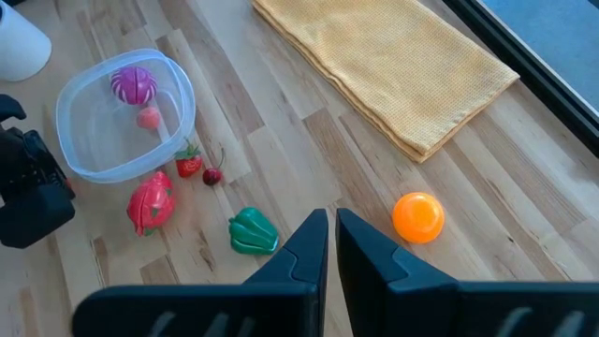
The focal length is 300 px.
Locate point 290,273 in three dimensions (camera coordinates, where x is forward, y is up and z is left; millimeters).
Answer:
(62, -21, 2)

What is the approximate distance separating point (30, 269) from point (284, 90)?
0.406m

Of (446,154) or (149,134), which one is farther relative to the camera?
(149,134)

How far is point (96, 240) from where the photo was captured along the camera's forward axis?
38.9 centimetres

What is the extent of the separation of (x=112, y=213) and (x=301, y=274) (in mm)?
421

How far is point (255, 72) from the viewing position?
45.6cm

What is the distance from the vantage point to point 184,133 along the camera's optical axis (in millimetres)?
386

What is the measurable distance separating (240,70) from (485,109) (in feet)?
1.145

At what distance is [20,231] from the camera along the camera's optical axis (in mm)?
266

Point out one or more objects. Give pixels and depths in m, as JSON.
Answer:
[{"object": "dark cherry", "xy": [212, 176], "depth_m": 0.391}]

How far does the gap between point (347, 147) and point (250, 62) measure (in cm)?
20.3

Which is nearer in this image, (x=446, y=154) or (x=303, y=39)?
(x=446, y=154)

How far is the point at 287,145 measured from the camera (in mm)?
410

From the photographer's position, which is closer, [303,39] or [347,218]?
[347,218]

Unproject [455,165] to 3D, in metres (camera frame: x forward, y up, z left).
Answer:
(0.380, 0.007, -0.192)

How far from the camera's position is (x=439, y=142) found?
0.383 m

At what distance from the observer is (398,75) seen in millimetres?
427

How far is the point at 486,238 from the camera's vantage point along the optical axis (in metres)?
0.347
